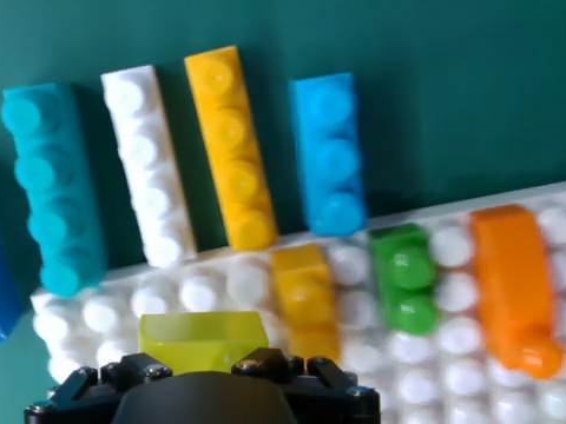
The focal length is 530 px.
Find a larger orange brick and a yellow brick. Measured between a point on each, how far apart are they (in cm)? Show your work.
Larger orange brick: pixel (513, 276), depth: about 31.9 cm
Yellow brick: pixel (215, 71), depth: about 30.8 cm
Gap in the image plane: about 21.5 cm
Depth gap = 31.9 - 30.8 = 1.1 cm
Total distance = sqrt(gap in the image plane^2 + depth gap^2) = sqrt(21.5^2 + 1.1^2) = 21.5 cm
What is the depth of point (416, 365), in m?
0.360
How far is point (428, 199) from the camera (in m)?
0.365
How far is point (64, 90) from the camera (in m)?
0.330
